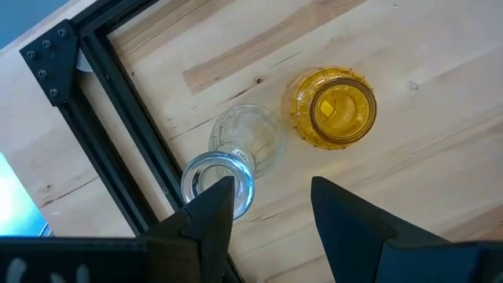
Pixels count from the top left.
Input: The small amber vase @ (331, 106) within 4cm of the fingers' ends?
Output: no
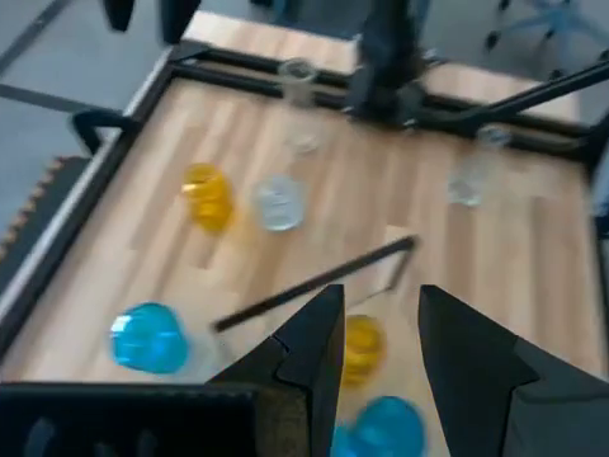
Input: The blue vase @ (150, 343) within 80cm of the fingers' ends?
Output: yes
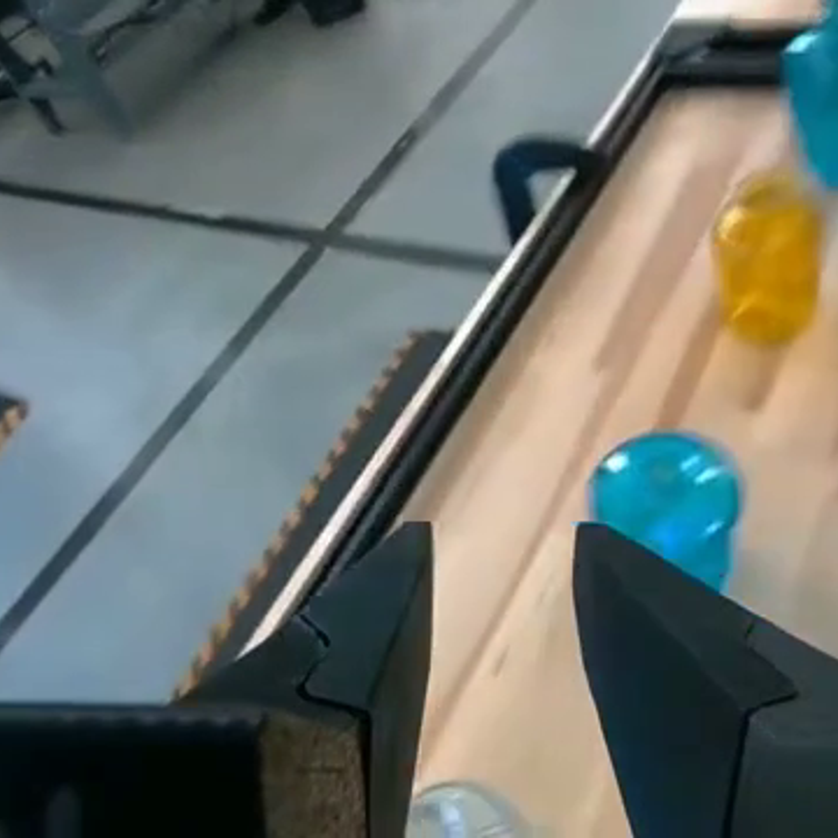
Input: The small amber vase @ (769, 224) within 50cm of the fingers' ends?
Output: yes
